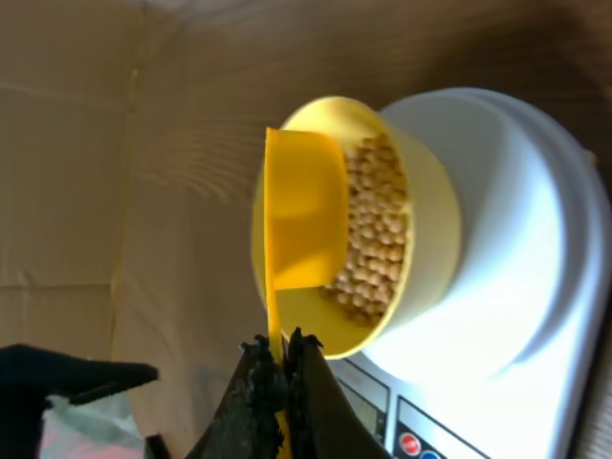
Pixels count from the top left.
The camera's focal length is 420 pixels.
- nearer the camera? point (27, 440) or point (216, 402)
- Point (27, 440)
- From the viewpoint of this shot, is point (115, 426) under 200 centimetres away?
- Yes
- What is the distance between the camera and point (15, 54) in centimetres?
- 70.3 centimetres
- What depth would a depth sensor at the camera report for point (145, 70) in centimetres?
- 76.8 centimetres
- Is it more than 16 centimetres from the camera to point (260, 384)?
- No
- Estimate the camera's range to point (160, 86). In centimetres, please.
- 68.4 centimetres
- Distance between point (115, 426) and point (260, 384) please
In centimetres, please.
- 111.6 centimetres
